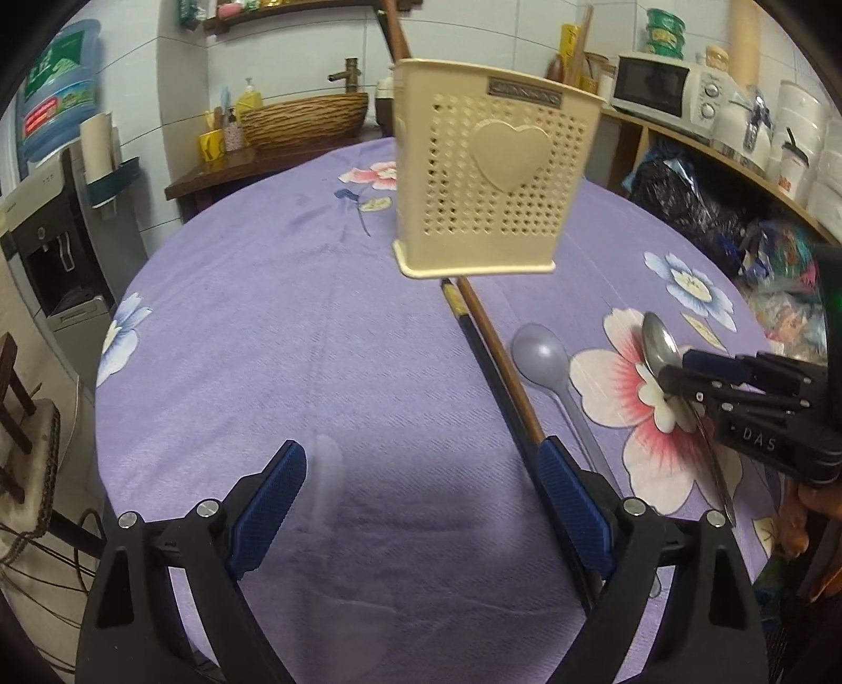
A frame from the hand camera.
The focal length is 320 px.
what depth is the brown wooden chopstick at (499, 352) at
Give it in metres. 0.179
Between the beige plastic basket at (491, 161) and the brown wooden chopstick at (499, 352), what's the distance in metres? 0.120
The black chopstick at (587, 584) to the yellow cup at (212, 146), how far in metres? 1.243
